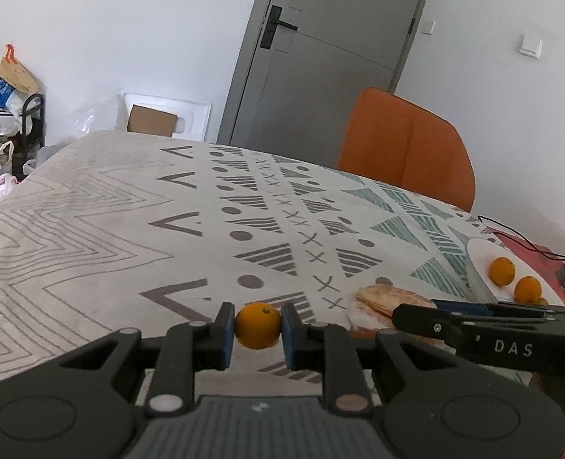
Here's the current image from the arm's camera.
I'm wondering how far the patterned cloth near x=92, y=223 is from point x=371, y=357. Roughly is fine.
0.22 metres
From this vantage point, how far off is the patterned cloth near x=92, y=223? Roughly is fine.
0.22 metres
What is the distance between the camera and point x=371, y=357? Roughly is fine.
0.09 metres
What's the z-distance of point x=344, y=153 from the camera? Roughly is fine.
0.68 metres
Depth order question: does point x=135, y=419 come after point x=266, y=60 going away from the camera? Write 1 for yes and 0 for no.
0
In terms of distance from the camera, does point x=182, y=360 exceed point x=147, y=219? Write 1 for yes and 0 for no.
0
